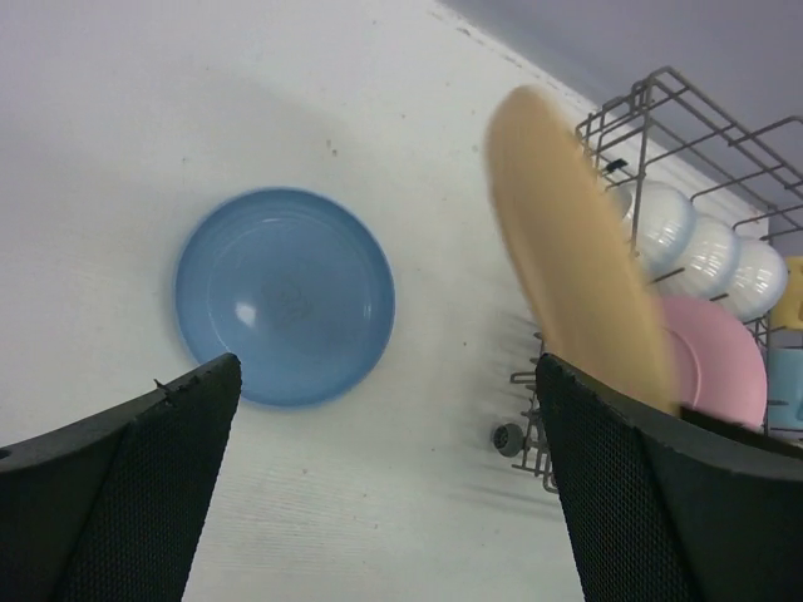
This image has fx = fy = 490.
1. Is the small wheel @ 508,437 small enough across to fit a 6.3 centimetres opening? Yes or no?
yes
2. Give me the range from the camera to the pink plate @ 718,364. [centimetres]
39.7 centimetres
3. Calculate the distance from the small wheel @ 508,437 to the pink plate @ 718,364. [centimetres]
20.8 centimetres
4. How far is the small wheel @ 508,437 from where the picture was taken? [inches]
20.1 inches
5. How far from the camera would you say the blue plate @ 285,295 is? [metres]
0.450 metres
